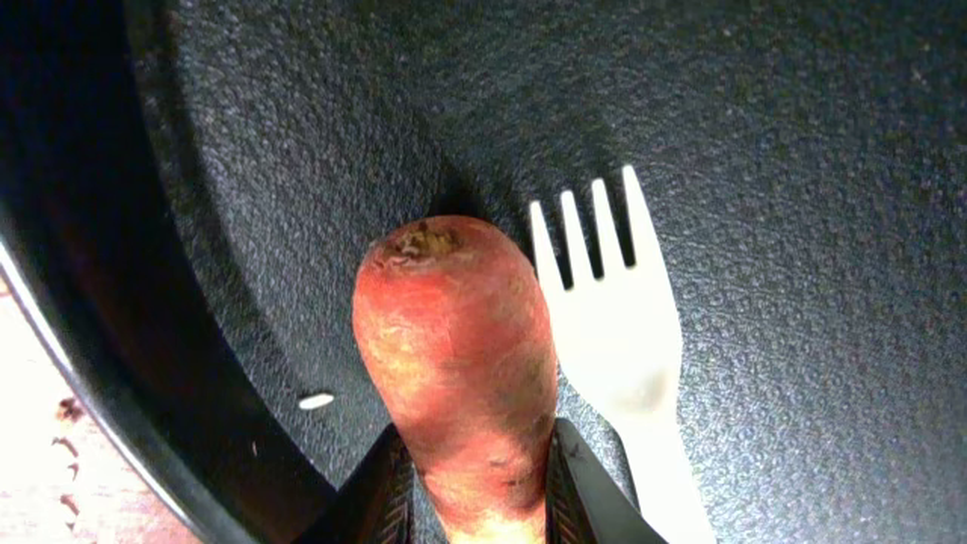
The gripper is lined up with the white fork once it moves three centimetres to the right and two centimetres up.
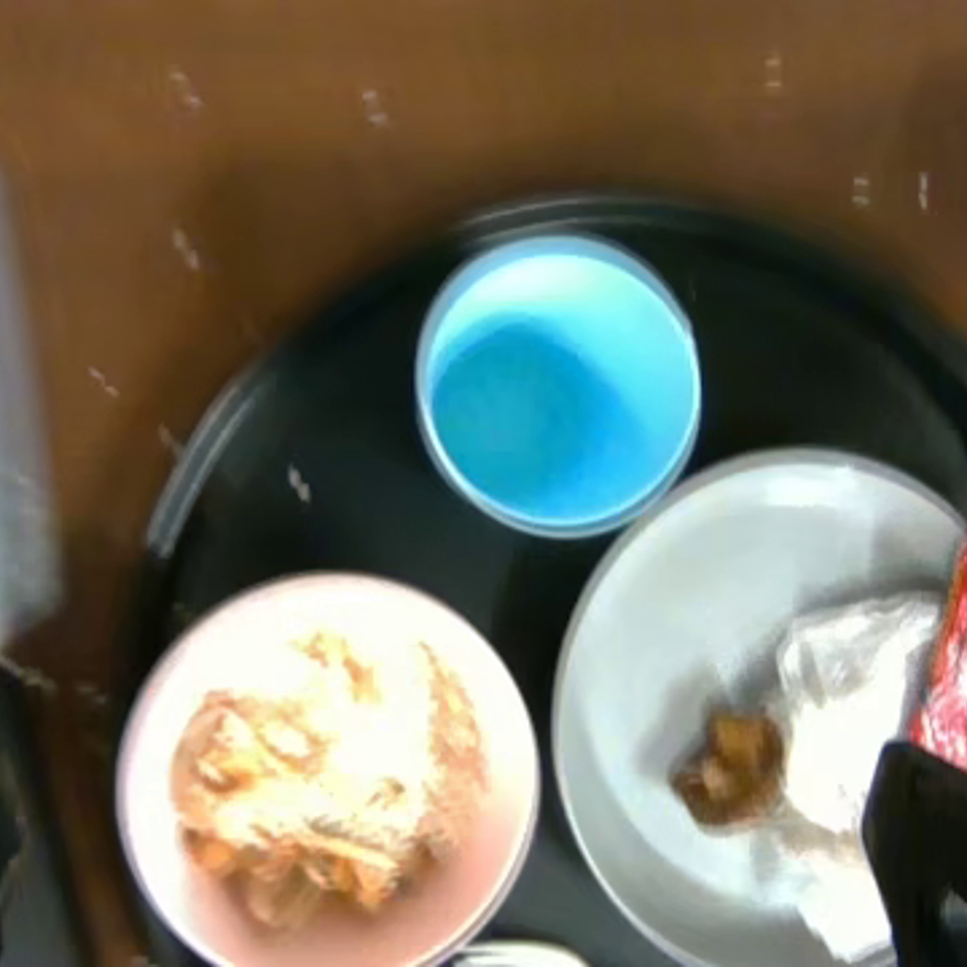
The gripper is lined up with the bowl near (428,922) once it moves one centimetre to the left and seventeen centimetres down.
